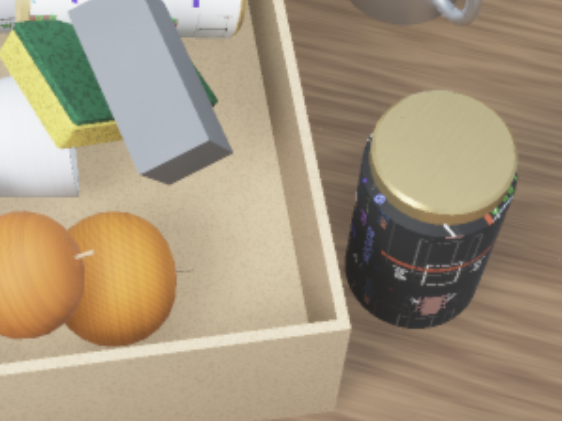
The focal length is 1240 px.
Estimate how far the spot at (x=64, y=102) lies from the jar at (x=429, y=207) in the physical scene. (in centimetres) Leave out the unit. Answer: 20.7
For this image, is the camera closer to the jar at (x=429, y=207) or not, when compared with the spot at (x=282, y=173)? Answer: Yes.
Check whether the distance from the camera to the spot at (x=519, y=322) is below 60 cm. Answer: No.
The spot at (x=476, y=108) from the spot at (x=203, y=6), distance in centimetres? Leave out the unit. Answer: 18.1
Can you tell how far the spot at (x=155, y=149) is from the camera in centimetres? Leave out the unit. Answer: 65.6
Can you tell how far the spot at (x=476, y=108) is from the camera in centimetres? Leave out the unit. Answer: 65.5
Quick one: depth of the spot at (x=83, y=151) in centimetres? Leave out the unit. Answer: 79.9
